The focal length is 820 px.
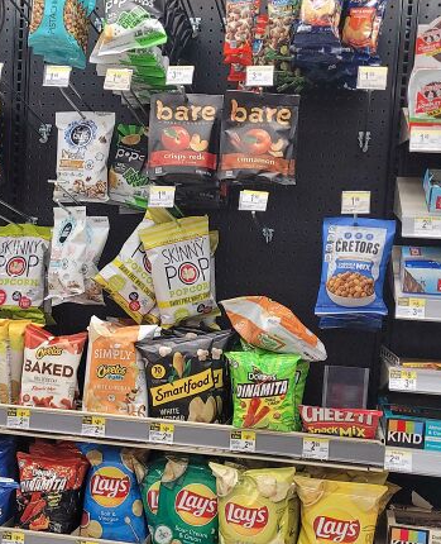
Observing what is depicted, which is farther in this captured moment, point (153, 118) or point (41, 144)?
point (41, 144)

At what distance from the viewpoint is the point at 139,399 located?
8.43 feet

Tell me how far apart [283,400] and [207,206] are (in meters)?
0.75

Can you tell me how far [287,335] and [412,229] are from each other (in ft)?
1.57

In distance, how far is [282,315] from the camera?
2.55 meters

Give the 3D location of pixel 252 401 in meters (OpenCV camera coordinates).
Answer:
(0.09, 0.39, 2.48)

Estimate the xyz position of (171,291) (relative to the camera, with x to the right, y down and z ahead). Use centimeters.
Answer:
(-17, 7, 272)

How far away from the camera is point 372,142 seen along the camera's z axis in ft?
9.46

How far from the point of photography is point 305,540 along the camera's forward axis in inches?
98.7

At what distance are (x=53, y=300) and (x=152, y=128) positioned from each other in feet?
2.29

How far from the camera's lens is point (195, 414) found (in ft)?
8.30

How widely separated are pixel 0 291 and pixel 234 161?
96 centimetres

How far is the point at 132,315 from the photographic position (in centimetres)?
277

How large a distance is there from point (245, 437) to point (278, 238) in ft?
2.57

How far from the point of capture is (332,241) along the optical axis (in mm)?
2537

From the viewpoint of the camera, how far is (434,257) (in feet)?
8.29

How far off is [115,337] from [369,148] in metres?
1.09

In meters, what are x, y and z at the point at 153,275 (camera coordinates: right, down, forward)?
(-0.22, 0.01, 2.71)

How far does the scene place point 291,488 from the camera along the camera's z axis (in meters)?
2.52

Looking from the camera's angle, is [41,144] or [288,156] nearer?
[288,156]
